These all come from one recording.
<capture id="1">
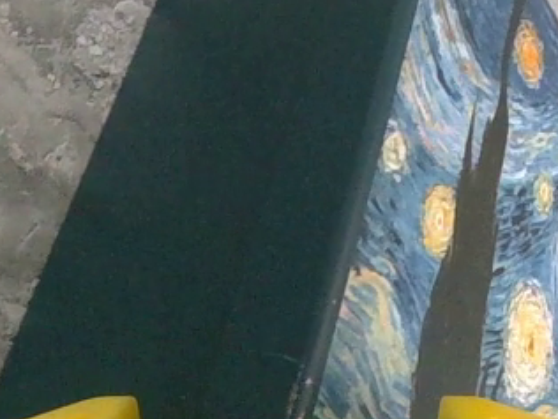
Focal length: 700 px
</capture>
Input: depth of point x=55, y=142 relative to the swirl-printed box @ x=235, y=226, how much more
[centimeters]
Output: ~3.3 cm
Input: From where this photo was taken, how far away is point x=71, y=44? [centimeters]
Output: ~14.4 cm
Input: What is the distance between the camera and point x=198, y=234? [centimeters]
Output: ~11.4 cm
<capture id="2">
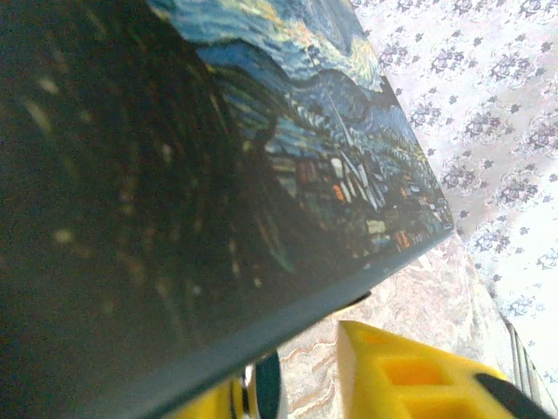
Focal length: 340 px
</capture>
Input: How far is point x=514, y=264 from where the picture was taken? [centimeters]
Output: ~54.1 cm
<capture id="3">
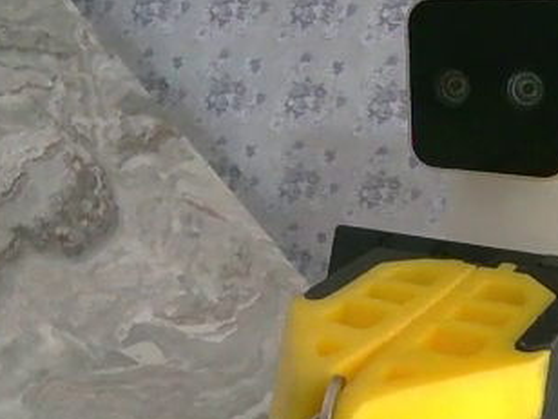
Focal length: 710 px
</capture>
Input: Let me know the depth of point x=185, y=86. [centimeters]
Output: ~77.4 cm
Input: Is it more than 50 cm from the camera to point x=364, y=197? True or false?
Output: True
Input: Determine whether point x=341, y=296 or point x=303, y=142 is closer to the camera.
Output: Point x=341, y=296
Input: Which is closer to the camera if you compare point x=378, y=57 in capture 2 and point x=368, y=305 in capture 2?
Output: Point x=368, y=305 in capture 2
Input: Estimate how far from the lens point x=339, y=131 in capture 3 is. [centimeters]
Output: ~71.8 cm
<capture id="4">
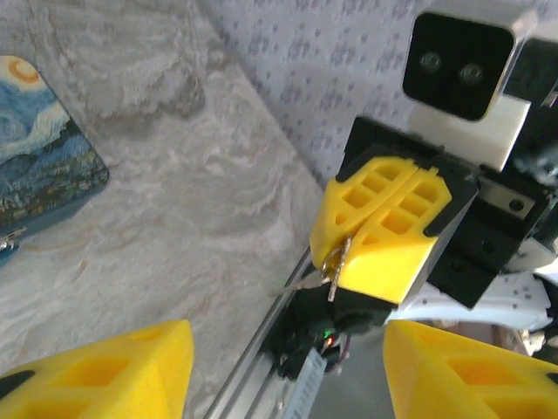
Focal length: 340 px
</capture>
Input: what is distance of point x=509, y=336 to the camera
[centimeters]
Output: ~65.2 cm
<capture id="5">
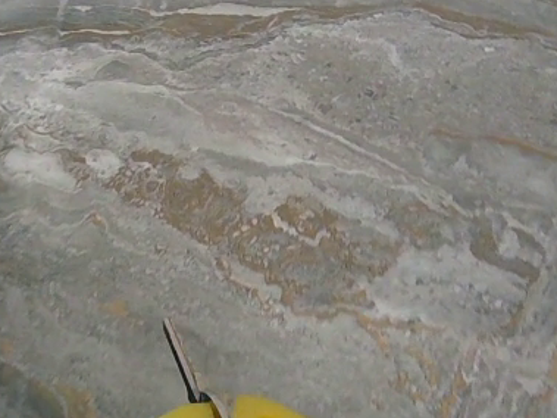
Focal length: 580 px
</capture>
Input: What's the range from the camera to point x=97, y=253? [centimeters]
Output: ~23.3 cm
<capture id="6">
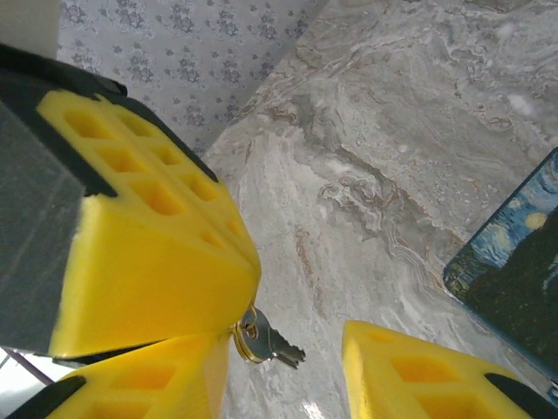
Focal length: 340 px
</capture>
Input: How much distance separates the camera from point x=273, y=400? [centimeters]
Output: ~33.3 cm
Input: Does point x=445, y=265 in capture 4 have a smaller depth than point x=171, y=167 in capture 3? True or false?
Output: True
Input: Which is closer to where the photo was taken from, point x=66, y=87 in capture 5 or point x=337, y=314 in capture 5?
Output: Point x=337, y=314 in capture 5
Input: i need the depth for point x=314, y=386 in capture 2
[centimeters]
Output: ~14.1 cm
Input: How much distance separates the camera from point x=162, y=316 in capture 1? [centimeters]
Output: ~11.0 cm
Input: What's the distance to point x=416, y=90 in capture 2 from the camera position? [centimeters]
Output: ~56.9 cm
